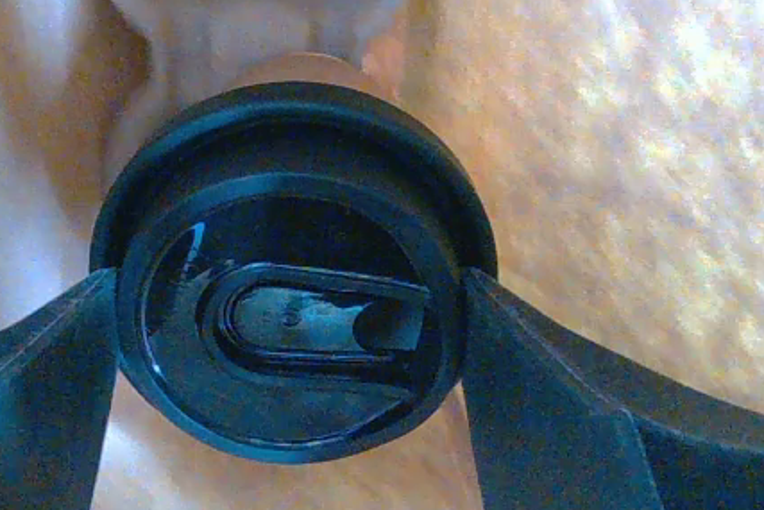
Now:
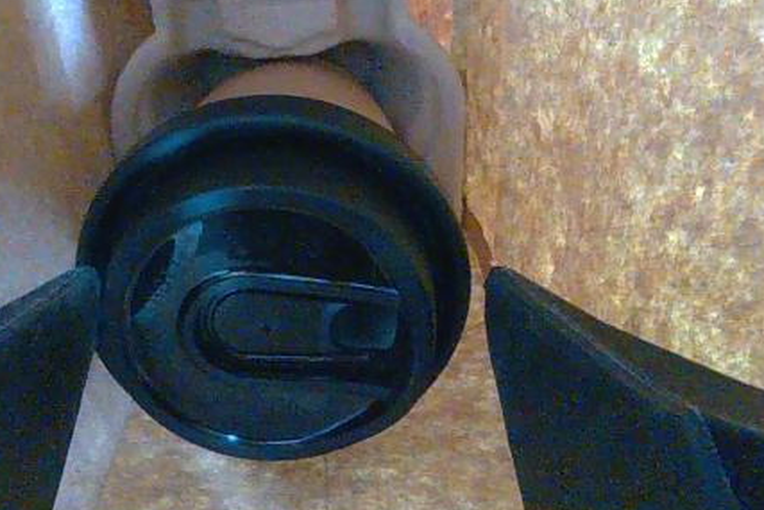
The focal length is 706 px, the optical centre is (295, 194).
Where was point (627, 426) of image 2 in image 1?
on the gripper
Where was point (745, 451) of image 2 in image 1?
on the gripper
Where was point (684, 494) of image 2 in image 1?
on the gripper
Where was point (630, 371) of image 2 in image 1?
on the gripper
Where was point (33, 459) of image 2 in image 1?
on the gripper
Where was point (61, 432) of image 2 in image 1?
on the gripper
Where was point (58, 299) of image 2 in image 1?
on the gripper
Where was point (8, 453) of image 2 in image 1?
on the gripper
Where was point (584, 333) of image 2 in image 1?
on the gripper
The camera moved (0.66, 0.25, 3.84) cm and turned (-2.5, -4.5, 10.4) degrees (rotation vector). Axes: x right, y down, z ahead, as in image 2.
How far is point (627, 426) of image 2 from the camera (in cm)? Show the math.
Match in image 1: it moves with the camera, so can't triangulate
Estimated depth ≈ 8.5 cm
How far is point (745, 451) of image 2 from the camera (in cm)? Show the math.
Match in image 1: it moves with the camera, so can't triangulate
Estimated depth ≈ 6.3 cm
